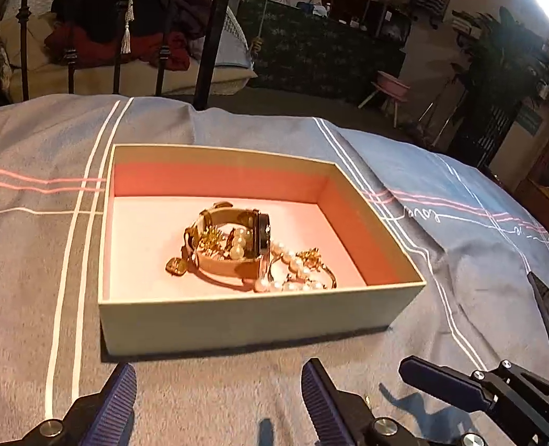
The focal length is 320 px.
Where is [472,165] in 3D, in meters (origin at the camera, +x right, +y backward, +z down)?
(1.731, -2.392, -0.571)

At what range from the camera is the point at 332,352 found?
0.188 meters

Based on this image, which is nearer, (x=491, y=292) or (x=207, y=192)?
(x=207, y=192)

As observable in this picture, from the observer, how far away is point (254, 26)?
6.644ft

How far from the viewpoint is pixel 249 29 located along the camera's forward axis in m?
2.019

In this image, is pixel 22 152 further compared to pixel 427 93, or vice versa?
pixel 427 93

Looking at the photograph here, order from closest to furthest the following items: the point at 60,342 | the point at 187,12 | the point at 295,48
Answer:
1. the point at 60,342
2. the point at 187,12
3. the point at 295,48

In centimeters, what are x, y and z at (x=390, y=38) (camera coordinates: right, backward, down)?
(123.5, -272.4, -189.9)

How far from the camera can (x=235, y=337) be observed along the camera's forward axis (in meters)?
0.162

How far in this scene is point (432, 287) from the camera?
269 millimetres

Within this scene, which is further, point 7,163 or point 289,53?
point 289,53

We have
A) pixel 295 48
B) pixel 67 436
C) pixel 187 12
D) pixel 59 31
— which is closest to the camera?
pixel 67 436

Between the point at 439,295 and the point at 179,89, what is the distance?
125.2 centimetres

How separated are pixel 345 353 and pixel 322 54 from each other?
8.947 ft

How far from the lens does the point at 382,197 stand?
0.386m

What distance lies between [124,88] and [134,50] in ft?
0.577

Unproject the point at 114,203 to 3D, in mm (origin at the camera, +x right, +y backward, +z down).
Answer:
(-126, -234, -20)

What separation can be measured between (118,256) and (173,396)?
0.105 metres

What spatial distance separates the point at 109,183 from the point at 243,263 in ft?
0.319

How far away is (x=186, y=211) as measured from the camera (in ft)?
0.831

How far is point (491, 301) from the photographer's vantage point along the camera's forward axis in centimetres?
29.0

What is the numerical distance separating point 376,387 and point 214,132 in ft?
1.043

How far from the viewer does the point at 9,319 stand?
0.127m
